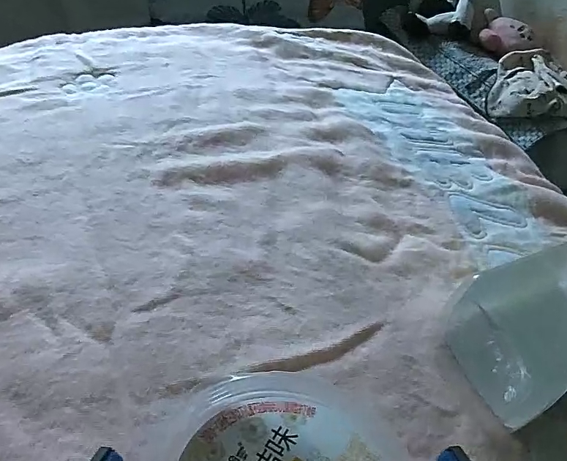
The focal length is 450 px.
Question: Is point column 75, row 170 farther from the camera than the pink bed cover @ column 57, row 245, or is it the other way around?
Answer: Farther: point column 75, row 170

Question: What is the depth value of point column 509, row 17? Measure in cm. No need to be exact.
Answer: That's 112 cm.

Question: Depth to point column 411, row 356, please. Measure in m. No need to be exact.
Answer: Maybe 0.16 m.

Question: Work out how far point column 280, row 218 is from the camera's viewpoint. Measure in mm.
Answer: Depth: 212 mm.

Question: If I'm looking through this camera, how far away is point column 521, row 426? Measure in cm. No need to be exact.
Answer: I'd say 15 cm.

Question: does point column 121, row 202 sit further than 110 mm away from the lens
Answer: Yes.

